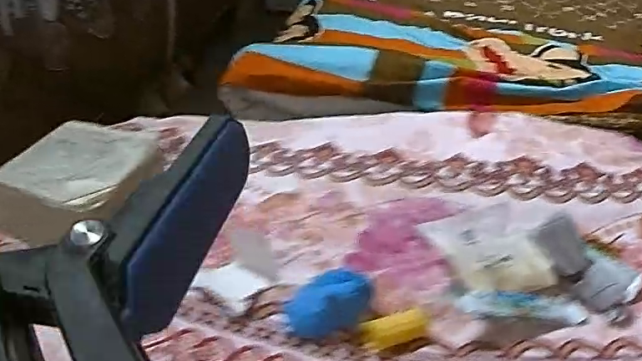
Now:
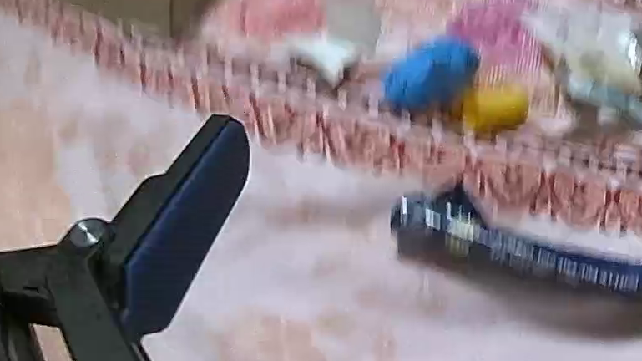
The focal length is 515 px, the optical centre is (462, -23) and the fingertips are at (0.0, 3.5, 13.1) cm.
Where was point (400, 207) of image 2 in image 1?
out of view
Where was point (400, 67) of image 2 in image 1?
[296, 301]
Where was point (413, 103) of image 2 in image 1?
[312, 336]
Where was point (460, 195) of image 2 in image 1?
out of view
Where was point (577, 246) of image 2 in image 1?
out of view
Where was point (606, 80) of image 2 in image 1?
[510, 287]
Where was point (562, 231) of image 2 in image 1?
out of view
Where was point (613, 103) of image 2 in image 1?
[518, 307]
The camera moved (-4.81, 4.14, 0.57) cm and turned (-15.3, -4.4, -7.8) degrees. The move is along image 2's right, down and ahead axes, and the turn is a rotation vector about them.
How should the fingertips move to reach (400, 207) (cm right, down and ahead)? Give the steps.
Same point in image 1: out of view, so can't triangulate
Depth by eye ≈ 15.7 cm
Right of the camera ≈ -2.0 cm
Down from the camera ≈ 7.6 cm
Offset = (right, down, depth) - fingertips = (-2.0, 7.6, 15.7) - (0.0, 3.5, 13.1) = (-2.0, 4.1, 2.6) cm
Between the fingers? no
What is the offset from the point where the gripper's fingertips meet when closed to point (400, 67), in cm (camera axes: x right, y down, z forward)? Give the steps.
Same point in image 1: (296, 301)
Lens distortion: too large to triangulate
Depth by eye ≈ 22.4 cm
Right of the camera = (x - centre x) × depth / focal length = (400 - 462) × 22.4 / 515 = -2.7 cm
Down from the camera = (y - centre y) × depth / focal length = (67 - (-23)) × 22.4 / 515 = 3.9 cm
Offset = (right, down, depth) - fingertips = (-2.7, 3.9, 22.4) - (0.0, 3.5, 13.1) = (-2.7, 0.4, 9.3) cm
Between the fingers? no
